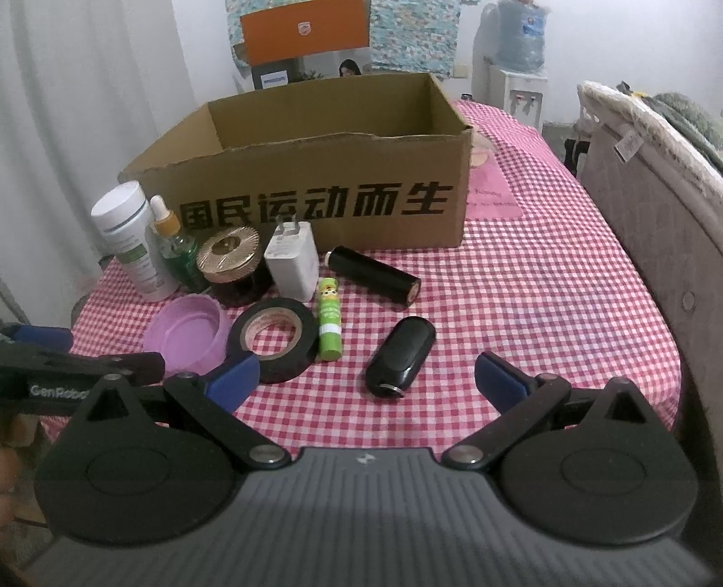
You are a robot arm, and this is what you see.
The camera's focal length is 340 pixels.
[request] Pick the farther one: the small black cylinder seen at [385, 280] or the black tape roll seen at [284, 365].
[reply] The small black cylinder is the farther one.
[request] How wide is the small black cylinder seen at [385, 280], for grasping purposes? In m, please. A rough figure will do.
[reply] 0.02 m or so.
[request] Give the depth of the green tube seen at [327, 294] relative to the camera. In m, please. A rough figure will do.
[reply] Roughly 0.25 m from the viewpoint.
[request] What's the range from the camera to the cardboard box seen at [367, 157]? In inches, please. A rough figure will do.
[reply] Estimated at 9 in.
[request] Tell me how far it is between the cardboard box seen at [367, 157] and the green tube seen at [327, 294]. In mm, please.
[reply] ~102 mm
